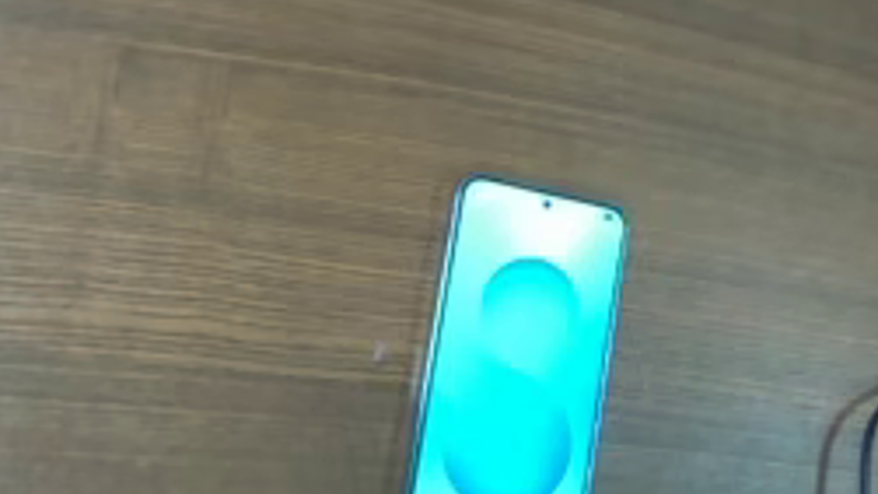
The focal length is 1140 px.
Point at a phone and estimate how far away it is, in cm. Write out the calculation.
Pixel: (505, 422)
Edges: (425, 373), (605, 399)
Apparent size = √((605 − 425)² + (399 − 373)²) = 182 px
Physical size ≈ 7.1 cm
Distance = focal length × physical size / apparent size = 1140 × 7.1 / 182 = 44.5 cm
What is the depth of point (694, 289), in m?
0.461
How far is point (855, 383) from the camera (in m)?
0.491
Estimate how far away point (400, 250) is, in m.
0.414
